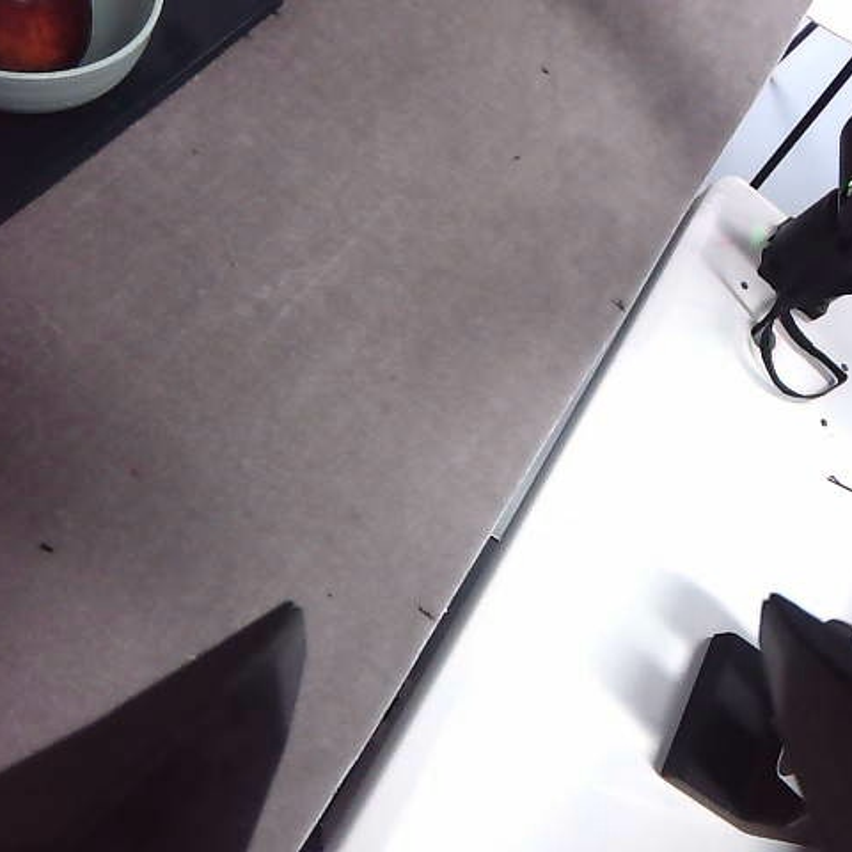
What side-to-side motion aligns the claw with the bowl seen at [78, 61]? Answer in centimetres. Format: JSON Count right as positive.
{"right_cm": -20.2}

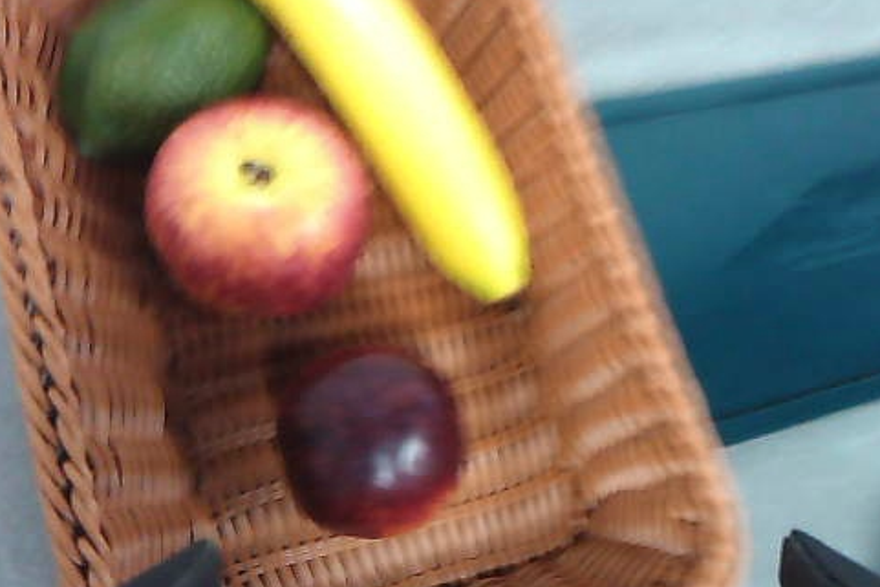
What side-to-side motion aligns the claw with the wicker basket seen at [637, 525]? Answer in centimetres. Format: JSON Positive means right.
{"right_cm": 4.5}

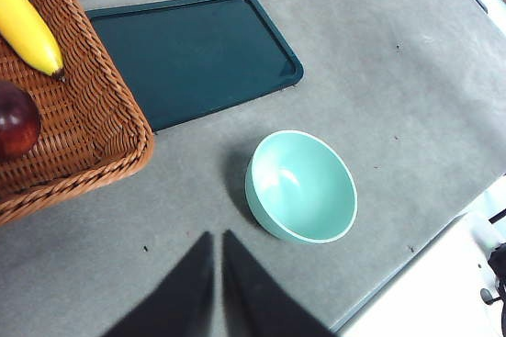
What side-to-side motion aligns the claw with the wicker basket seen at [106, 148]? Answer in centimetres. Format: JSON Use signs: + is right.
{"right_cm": -10.6}

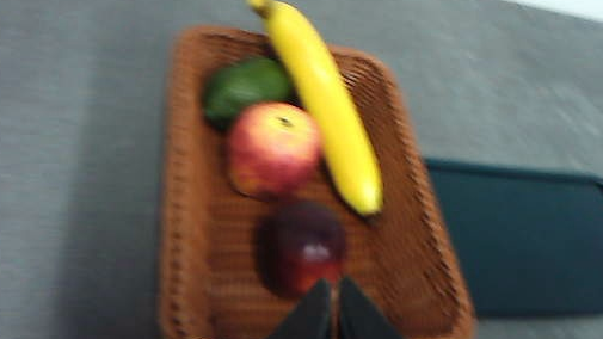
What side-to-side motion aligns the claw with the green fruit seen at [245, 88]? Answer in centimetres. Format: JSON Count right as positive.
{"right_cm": -7.1}

